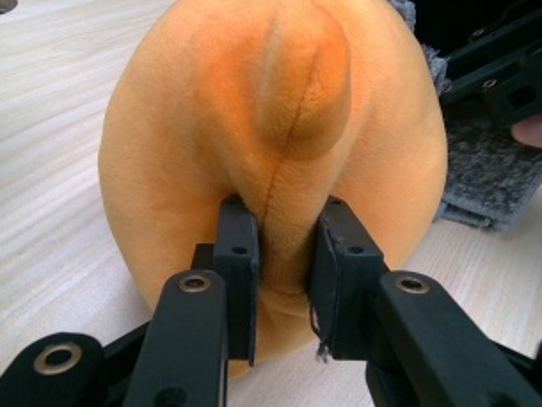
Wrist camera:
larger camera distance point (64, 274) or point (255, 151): point (64, 274)
